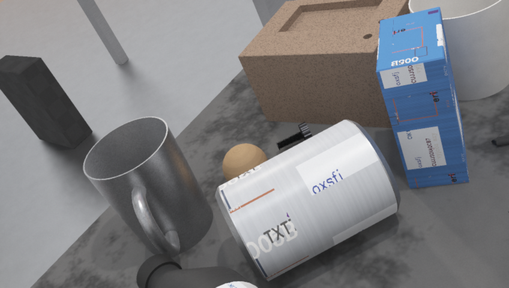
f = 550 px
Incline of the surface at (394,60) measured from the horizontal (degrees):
0°
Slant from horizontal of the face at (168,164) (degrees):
88°
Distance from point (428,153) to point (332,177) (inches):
3.1 inches
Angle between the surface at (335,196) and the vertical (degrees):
30°
